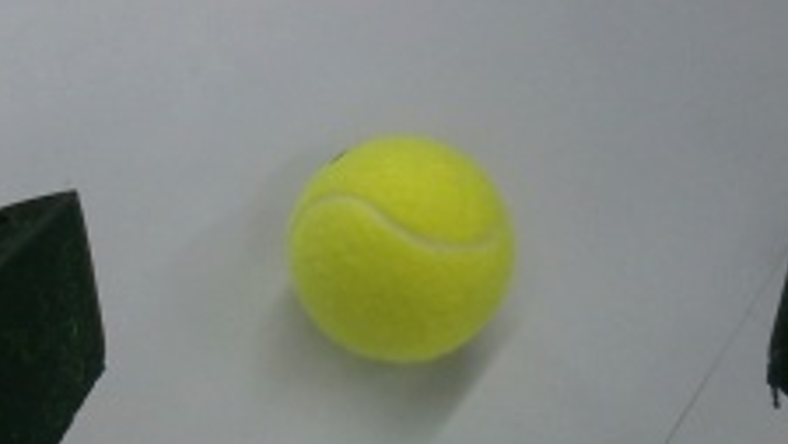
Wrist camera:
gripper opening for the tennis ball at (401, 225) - 6.3 centimetres
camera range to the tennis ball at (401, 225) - 19.9 centimetres
